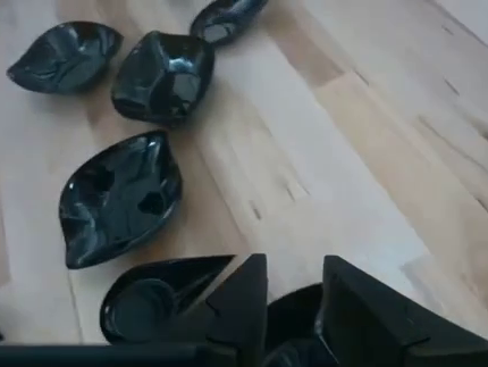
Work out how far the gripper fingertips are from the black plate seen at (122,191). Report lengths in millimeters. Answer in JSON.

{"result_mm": 178}

